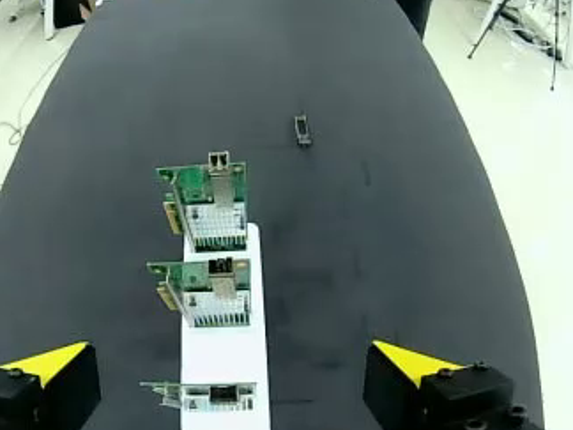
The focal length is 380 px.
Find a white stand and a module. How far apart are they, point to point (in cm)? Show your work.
White stand: pixel (220, 354), depth ~ 33.5 cm
Module: pixel (204, 204), depth ~ 30.3 cm
Offset in the image plane ~ 14.0 cm
Depth offset = 33.5 - 30.3 = 3.2 cm
Straight-line distance = sqrt(offset in the image plane**2 + depth offset**2) = sqrt(14.0**2 + 3.2**2) = 14.4 cm
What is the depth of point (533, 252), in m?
1.191
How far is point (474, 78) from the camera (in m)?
1.751
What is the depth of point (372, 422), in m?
0.294
